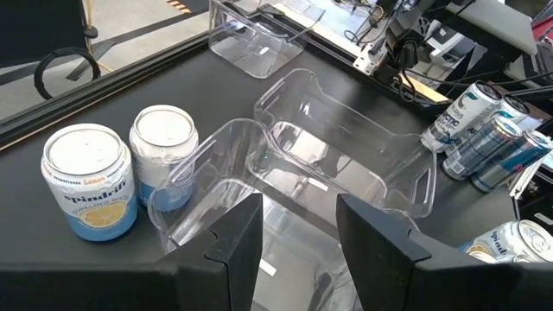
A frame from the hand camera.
Straight-line range from the fingertips to the silver-topped can at (519, 238): 366 mm.
